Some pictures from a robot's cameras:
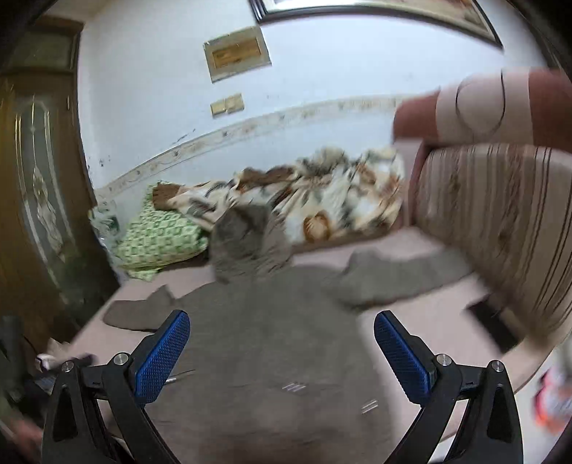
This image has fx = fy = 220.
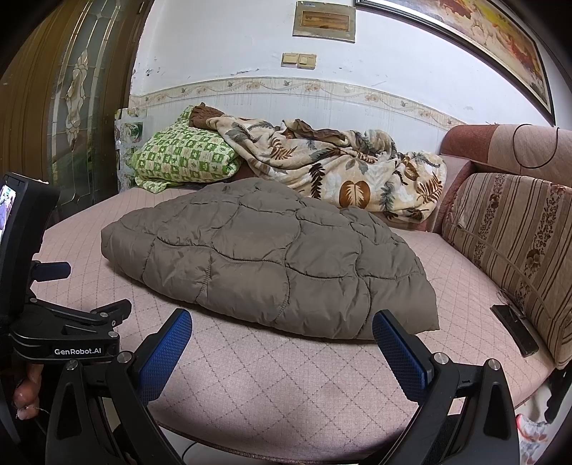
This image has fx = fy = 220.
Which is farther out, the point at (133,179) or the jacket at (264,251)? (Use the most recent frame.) The point at (133,179)
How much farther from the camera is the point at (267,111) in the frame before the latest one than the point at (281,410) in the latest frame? 83 cm
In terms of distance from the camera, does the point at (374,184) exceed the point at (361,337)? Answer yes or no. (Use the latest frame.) Yes
